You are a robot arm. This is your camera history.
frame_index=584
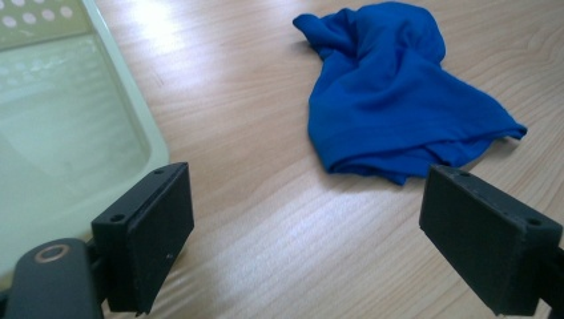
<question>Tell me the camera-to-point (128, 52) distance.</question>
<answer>27.3 cm.</answer>
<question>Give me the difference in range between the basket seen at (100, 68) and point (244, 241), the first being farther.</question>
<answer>8.6 cm.</answer>
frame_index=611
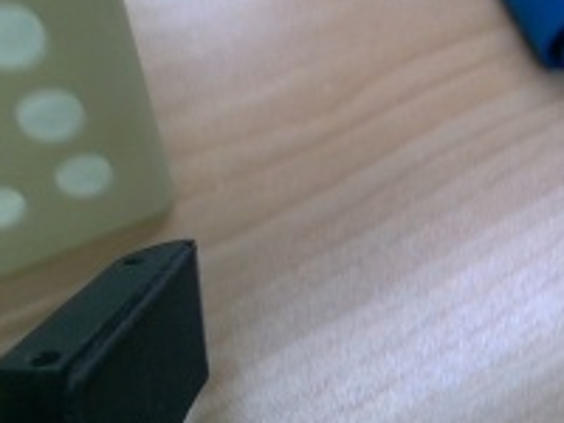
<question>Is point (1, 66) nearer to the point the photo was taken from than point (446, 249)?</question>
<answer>Yes.</answer>
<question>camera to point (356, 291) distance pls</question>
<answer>12.3 cm.</answer>
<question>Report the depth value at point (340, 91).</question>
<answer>15.7 cm.</answer>
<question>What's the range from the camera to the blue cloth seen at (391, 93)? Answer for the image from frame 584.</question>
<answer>20.5 cm.</answer>
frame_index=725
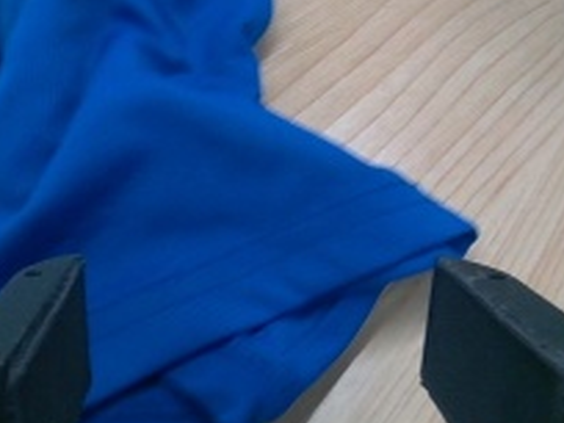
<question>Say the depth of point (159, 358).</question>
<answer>12.7 cm.</answer>
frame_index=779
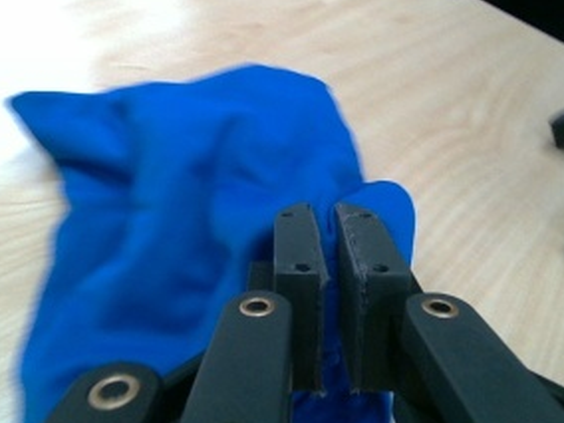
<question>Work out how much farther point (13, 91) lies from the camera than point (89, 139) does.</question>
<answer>4.1 cm.</answer>
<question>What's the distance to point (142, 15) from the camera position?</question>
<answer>30.1 cm.</answer>
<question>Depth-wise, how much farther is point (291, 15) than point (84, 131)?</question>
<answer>13.8 cm.</answer>
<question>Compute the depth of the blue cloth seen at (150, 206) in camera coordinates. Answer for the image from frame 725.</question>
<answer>14.1 cm.</answer>
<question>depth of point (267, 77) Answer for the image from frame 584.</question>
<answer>26.1 cm.</answer>
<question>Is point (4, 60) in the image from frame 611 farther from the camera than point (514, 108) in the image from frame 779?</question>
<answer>No.</answer>
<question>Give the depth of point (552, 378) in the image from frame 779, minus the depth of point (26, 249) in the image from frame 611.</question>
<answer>5.5 cm.</answer>
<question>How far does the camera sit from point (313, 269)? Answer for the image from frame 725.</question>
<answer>14.7 cm.</answer>
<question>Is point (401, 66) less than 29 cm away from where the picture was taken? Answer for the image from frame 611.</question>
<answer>Yes.</answer>
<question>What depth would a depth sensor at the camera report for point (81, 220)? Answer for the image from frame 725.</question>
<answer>13.5 cm.</answer>
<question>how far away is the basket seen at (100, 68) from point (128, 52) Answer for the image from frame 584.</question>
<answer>3.3 cm.</answer>
